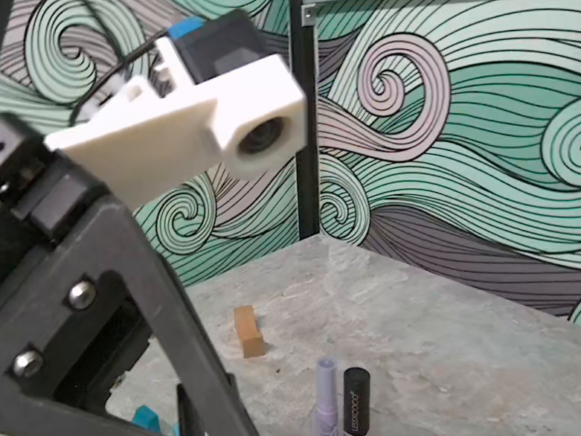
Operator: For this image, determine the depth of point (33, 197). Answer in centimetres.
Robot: 12.2cm.
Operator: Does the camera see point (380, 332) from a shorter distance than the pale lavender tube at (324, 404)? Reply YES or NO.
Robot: NO.
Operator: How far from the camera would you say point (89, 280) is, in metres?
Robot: 0.120m.
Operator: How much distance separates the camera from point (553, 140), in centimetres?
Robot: 63.3cm.
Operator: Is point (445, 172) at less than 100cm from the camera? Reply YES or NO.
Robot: YES.
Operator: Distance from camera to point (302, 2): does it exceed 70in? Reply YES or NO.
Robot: NO.
